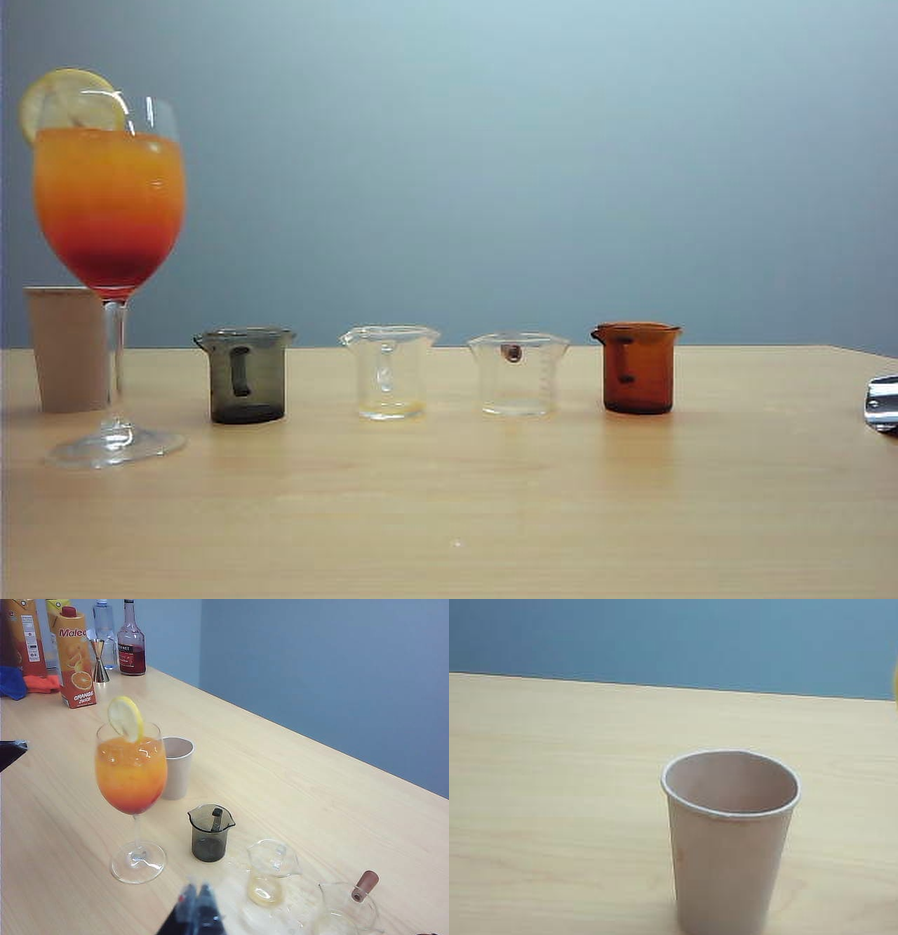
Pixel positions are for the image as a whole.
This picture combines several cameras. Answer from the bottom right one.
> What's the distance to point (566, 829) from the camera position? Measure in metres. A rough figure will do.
0.44 metres
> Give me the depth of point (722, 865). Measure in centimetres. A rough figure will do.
29 centimetres
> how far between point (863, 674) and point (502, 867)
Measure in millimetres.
483 millimetres
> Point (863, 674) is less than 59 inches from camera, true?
yes
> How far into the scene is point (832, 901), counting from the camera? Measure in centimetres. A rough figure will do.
37 centimetres
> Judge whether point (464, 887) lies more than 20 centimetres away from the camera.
yes
